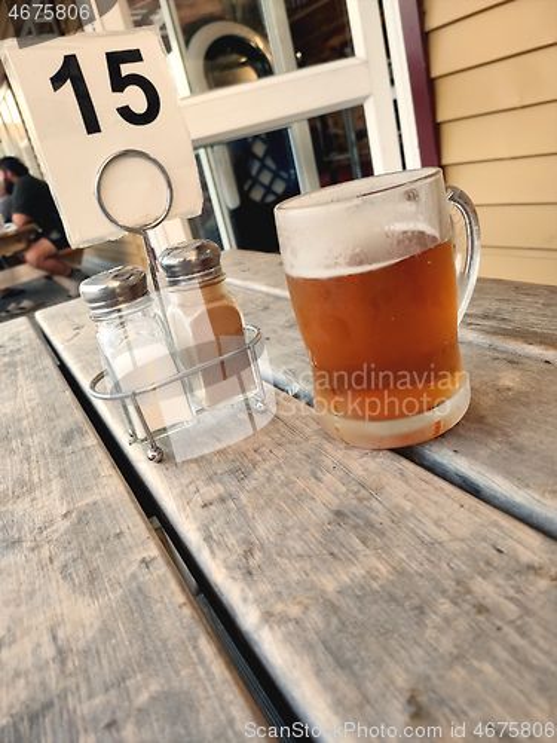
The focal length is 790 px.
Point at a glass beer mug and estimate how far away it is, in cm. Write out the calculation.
Location: (382, 302)
Opposite edges: (373, 177), (394, 445)
Apparent span = √((394 − 373)² + (445 − 177)²) = 269 px
Actual span ≈ 12.7 cm
Distance = focal length × actual span ÷ apparent span = 790 × 12.7 ÷ 269 = 37.3 cm
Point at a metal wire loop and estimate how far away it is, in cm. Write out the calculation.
Location: (164, 174)
Opposite edges: (116, 152), (152, 228)
Apparent span = √((152 − 116)² + (228 − 152)²) = 84 px
Actual span ≈ 5.0 cm
Distance = focal length × actual span ÷ apparent span = 790 × 5.0 ÷ 84 = 47.0 cm
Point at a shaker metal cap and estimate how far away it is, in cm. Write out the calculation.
Location: (113, 289)
Opposite edges: (85, 300), (146, 277)
Apparent span = √((146 − 85)² + (300 − 277)²) = 65 px
Actual span ≈ 3.5 cm
Distance = focal length × actual span ÷ apparent span = 790 × 3.5 ÷ 65 = 42.5 cm
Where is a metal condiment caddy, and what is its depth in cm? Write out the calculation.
Location: (161, 306)
Opposite edges: (131, 149), (161, 458)
Apparent span = √((161 − 131)² + (458 − 149)²) = 310 px
Actual span ≈ 17.5 cm
Distance = focal length × actual span ÷ apparent span = 790 × 17.5 ÷ 310 = 44.6 cm
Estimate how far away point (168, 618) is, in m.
0.316
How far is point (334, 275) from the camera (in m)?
0.364
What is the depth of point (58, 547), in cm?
37.1
